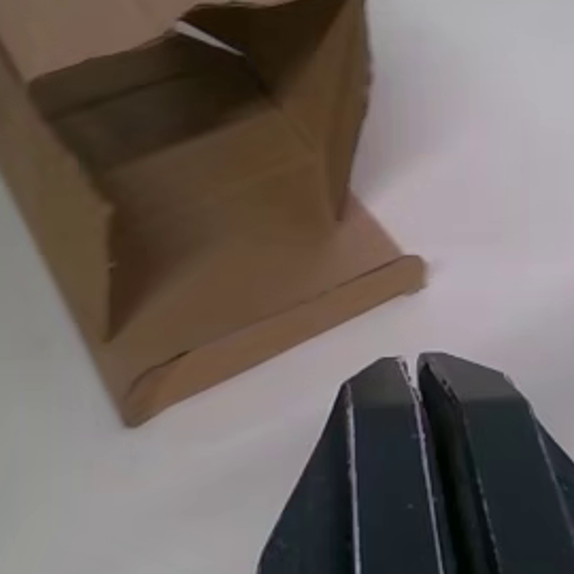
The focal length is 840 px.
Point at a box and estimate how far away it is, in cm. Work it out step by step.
Position in the image: (183, 234)
Opposite edges: (10, 190), (368, 88)
Apparent size = √((368 - 10)² + (190 - 88)²) = 372 px
Physical size ≈ 11.3 cm
Distance from the camera = focal length · physical size / apparent size = 840 · 11.3 / 372 = 25.5 cm
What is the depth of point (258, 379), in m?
0.233
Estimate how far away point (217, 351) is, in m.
0.227
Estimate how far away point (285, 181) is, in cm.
26.3
